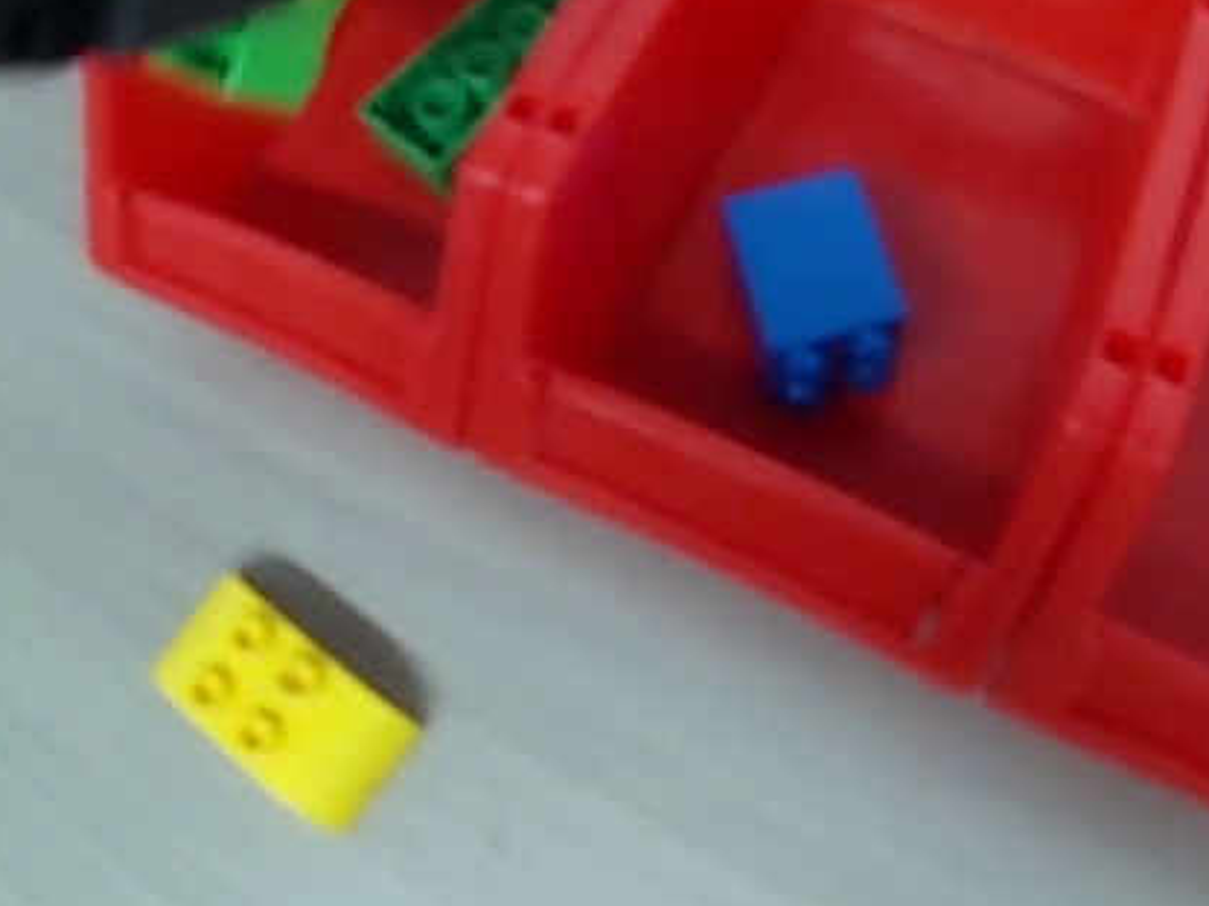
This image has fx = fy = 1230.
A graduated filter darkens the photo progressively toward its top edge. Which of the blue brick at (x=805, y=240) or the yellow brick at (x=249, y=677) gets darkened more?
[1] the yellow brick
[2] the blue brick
2
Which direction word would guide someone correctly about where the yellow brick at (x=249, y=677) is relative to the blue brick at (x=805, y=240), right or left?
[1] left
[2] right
1
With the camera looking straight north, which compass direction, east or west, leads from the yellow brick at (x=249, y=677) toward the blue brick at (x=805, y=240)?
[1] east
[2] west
1
